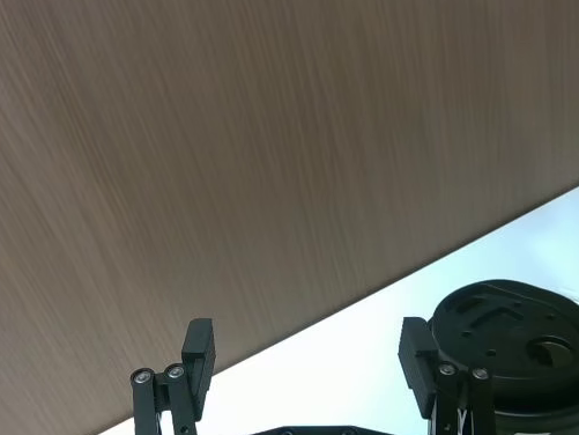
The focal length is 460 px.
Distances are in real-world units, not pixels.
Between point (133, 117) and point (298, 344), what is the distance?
24.3cm

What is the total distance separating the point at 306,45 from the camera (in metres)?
0.37

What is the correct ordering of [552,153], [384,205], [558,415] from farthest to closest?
1. [552,153]
2. [384,205]
3. [558,415]

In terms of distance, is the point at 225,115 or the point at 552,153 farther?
the point at 552,153

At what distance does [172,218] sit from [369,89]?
200 mm

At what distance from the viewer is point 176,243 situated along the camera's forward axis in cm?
36.2

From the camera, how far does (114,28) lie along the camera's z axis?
1.010 feet

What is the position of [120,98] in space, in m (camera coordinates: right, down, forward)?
(-0.117, -0.082, 0.320)

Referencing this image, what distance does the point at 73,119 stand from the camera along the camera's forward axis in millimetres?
310

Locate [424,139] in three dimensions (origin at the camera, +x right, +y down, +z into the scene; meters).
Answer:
(0.129, -0.074, 0.438)

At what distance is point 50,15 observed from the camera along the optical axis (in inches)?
11.46

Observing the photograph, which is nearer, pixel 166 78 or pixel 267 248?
pixel 166 78

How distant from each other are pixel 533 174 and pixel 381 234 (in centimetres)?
21.0

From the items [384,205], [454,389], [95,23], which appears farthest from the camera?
[384,205]

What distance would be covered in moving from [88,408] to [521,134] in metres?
0.50

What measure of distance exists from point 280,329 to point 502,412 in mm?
262

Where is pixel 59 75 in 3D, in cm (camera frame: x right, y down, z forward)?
(-15.1, -9.3, 30.1)

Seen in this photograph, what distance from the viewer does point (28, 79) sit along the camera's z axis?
0.966ft

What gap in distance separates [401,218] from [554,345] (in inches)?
10.26

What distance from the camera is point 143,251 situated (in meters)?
0.35

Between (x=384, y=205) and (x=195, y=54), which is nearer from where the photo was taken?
(x=195, y=54)

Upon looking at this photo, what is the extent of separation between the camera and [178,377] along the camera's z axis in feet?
0.48

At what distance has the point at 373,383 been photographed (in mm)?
353
